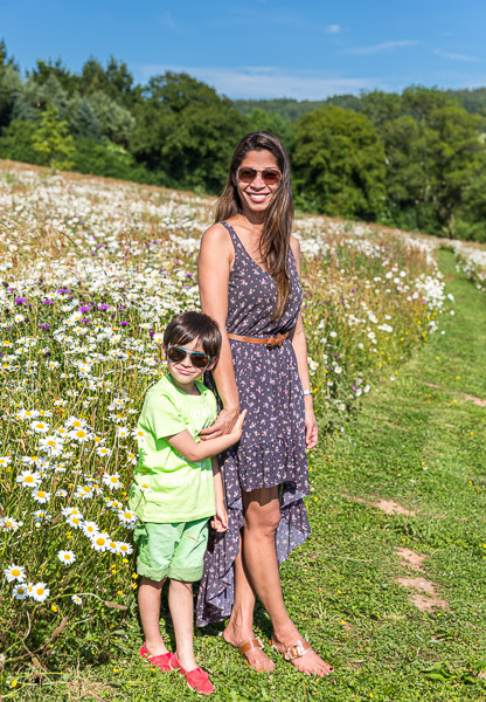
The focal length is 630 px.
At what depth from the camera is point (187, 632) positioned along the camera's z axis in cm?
265

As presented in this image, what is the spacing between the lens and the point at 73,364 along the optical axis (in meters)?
3.55

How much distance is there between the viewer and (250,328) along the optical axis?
2748 mm

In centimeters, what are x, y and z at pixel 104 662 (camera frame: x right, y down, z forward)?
(-59, 133, 269)

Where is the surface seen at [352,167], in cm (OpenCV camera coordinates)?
(945, -1581, 5434)

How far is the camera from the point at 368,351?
7770 mm

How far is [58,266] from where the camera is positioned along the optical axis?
512 centimetres

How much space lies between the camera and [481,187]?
4884cm

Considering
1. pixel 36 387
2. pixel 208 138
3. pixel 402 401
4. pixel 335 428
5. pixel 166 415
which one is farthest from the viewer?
pixel 208 138

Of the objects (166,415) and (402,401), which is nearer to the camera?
(166,415)

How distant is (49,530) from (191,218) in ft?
32.2

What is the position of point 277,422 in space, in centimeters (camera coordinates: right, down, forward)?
(15, 32, 282)

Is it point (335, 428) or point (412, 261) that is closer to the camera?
point (335, 428)

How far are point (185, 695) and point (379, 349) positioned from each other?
6.05m

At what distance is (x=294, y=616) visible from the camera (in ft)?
11.1

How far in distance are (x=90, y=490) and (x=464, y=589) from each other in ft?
7.97

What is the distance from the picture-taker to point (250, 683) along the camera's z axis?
2.78 metres

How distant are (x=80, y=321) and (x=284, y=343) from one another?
178cm

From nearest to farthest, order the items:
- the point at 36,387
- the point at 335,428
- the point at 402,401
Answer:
the point at 36,387
the point at 335,428
the point at 402,401

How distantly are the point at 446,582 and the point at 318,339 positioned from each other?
3006 millimetres

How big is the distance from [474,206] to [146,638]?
5402cm

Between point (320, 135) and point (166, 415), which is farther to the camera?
point (320, 135)

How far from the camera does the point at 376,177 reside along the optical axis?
185ft
